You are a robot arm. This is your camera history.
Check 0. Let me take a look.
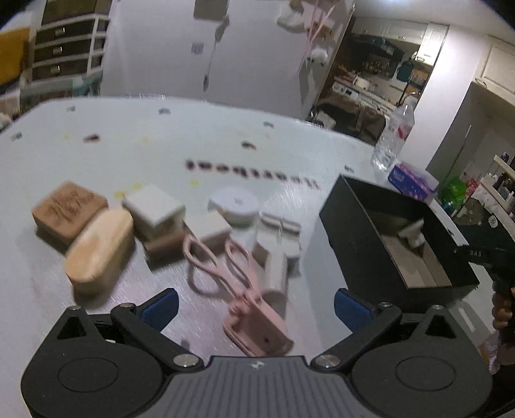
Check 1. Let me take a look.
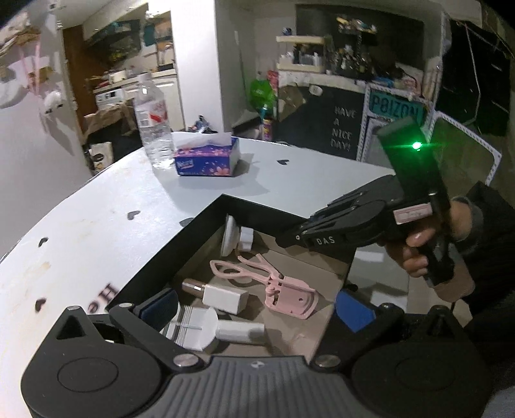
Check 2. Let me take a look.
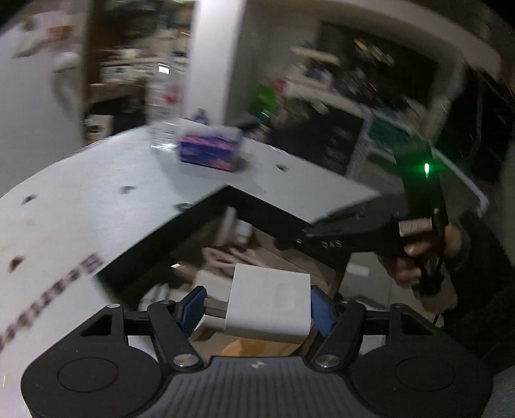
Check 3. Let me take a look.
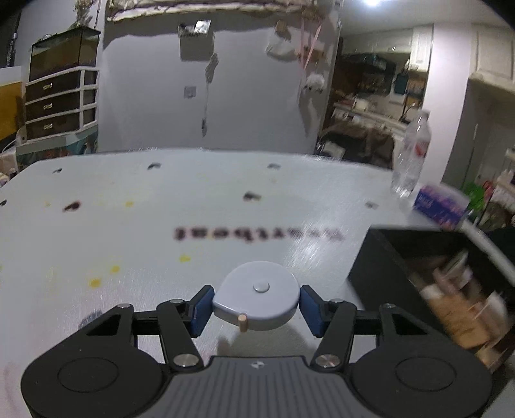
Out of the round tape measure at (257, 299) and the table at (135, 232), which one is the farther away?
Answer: The table.
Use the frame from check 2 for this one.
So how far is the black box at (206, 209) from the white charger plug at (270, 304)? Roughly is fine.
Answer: 0.17 metres.
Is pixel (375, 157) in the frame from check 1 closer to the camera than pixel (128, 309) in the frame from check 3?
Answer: No.
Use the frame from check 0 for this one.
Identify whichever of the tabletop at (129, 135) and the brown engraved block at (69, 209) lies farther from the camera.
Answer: The tabletop.
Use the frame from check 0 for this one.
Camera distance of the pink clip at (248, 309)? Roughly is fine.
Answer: 0.17 metres.
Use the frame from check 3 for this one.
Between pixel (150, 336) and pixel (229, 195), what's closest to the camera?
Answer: Pixel (150, 336).
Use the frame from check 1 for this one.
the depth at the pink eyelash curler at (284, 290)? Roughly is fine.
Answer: 0.24 metres.
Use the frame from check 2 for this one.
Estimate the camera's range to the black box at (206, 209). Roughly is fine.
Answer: 0.27 metres.
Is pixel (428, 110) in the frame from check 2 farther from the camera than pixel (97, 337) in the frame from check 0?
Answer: Yes.
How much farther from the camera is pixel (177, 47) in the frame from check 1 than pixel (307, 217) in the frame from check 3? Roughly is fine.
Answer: 1.02 metres.
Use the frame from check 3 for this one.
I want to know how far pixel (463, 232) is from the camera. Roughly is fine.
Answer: 0.24 metres.
